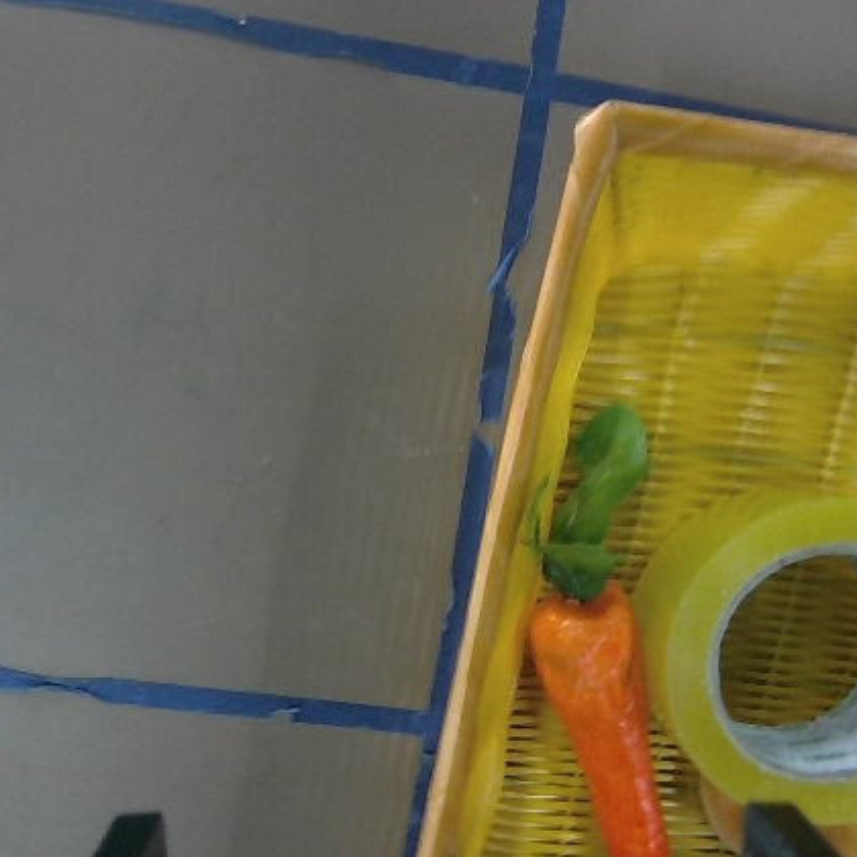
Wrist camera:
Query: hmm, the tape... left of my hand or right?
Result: Right, no doubt.
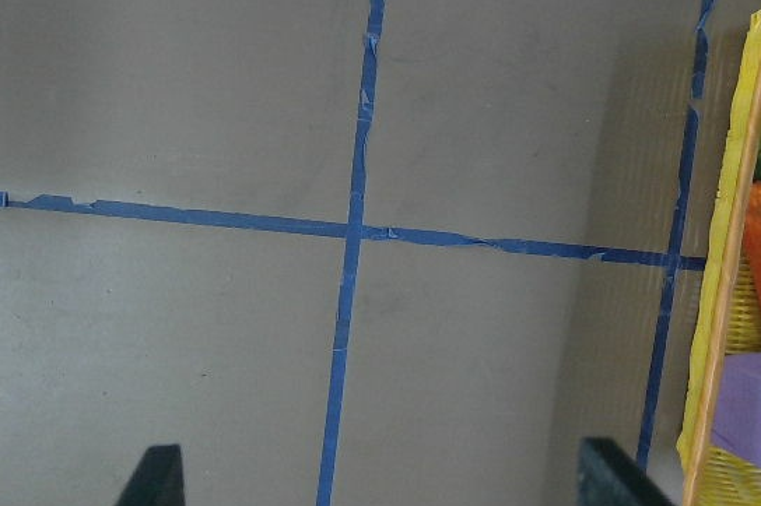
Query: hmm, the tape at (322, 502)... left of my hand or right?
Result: Left, no doubt.
